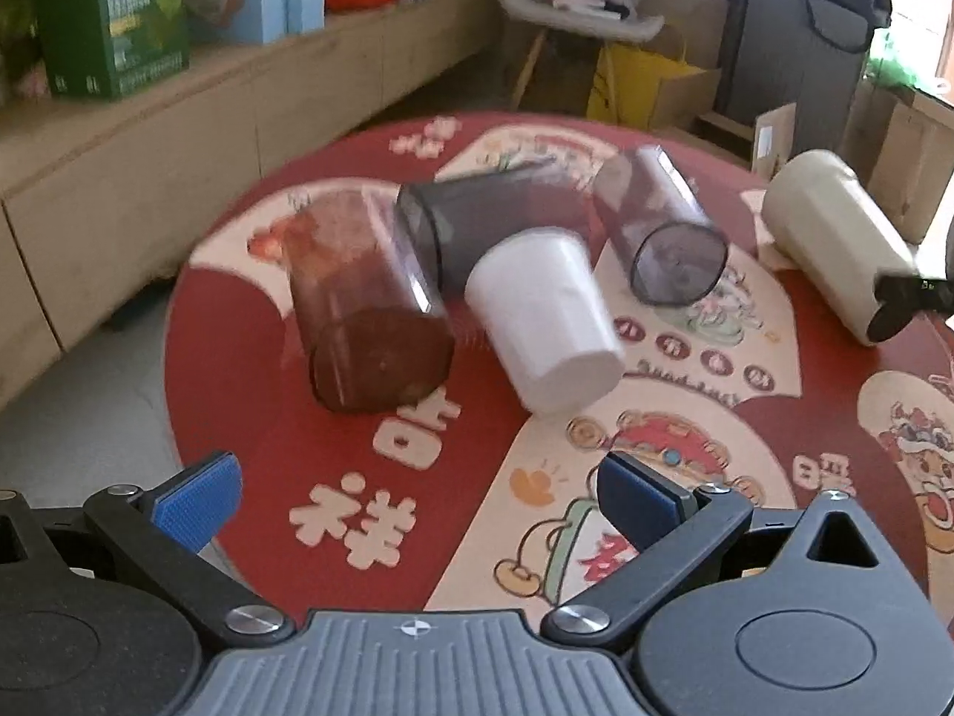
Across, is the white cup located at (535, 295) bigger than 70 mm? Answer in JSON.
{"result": false}
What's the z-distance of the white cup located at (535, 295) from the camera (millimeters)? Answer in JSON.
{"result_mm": 237}
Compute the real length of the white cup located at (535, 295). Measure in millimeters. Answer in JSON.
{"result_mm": 84}
